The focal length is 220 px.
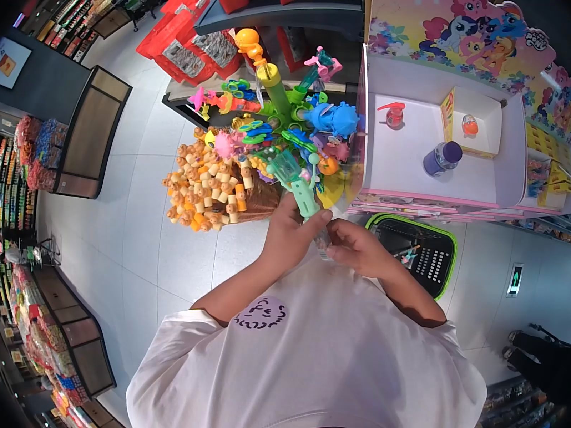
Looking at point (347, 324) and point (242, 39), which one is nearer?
point (347, 324)

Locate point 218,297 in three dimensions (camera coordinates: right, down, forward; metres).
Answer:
(-0.116, 0.143, 0.346)

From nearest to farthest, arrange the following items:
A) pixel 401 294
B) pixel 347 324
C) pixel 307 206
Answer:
pixel 347 324 → pixel 307 206 → pixel 401 294

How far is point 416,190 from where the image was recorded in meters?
0.473

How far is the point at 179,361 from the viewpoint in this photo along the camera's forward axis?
0.199m

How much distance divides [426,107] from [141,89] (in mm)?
2831

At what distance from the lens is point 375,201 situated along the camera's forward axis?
0.741 m

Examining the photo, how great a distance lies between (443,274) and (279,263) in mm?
1018

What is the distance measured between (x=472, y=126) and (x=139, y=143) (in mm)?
2446

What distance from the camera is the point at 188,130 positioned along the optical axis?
1649 millimetres

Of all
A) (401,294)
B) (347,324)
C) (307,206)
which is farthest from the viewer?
(401,294)

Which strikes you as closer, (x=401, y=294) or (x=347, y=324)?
(x=347, y=324)

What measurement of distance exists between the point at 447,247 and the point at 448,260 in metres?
0.065

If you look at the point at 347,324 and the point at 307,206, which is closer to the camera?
the point at 347,324

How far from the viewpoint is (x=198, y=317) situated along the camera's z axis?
1.080 feet

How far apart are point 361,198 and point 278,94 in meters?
0.458

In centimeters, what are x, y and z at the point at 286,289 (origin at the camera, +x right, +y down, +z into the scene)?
(0.1, 11.6, 32.3)

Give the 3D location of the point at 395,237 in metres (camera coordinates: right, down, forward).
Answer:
(0.697, 0.151, 1.272)

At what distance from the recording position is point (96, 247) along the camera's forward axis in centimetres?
181.8

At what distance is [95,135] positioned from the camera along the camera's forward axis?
5.172ft

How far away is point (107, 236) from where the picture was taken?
5.709 ft

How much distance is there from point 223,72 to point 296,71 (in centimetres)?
26.0

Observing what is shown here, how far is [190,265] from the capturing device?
5.164 ft
